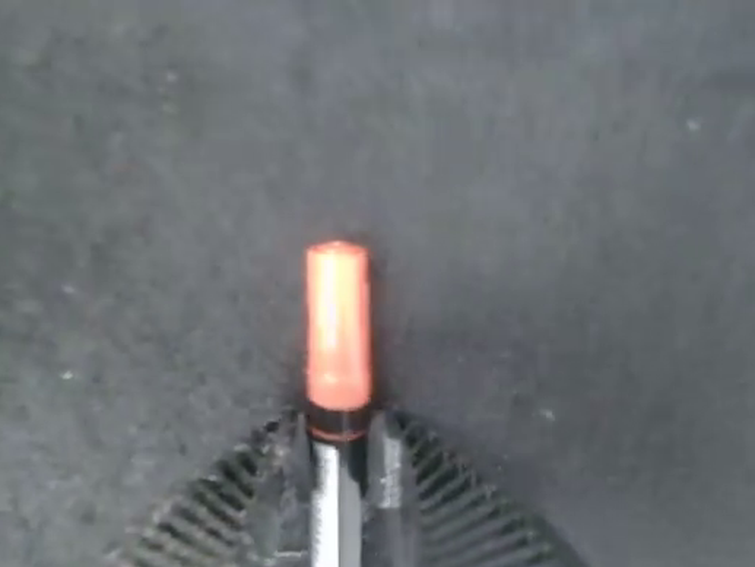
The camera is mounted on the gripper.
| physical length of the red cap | 2.7 cm. |
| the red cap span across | 1.0 cm. |
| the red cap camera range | 10.3 cm. |
